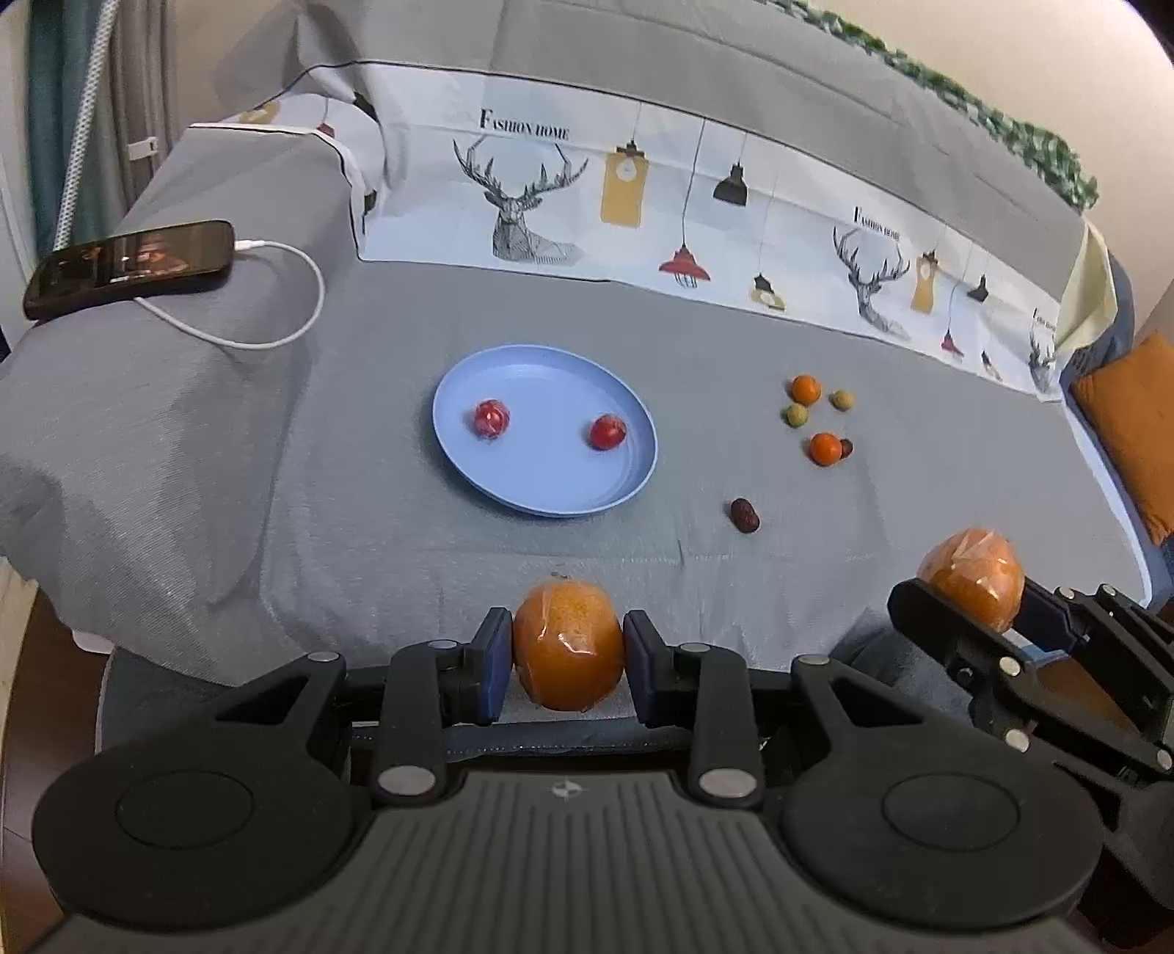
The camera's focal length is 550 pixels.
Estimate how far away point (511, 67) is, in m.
0.561
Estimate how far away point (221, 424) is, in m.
0.283
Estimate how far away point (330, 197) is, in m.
0.447
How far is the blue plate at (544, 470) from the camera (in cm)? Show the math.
True span ≈ 19.7 cm
Edge pixels: (434, 393), (653, 470)
Span in the image = √((653 − 434)² + (470 − 393)²) = 232 px
Depth = focal length × true span / span in the image = 550 × 19.7 / 232 = 46.7 cm
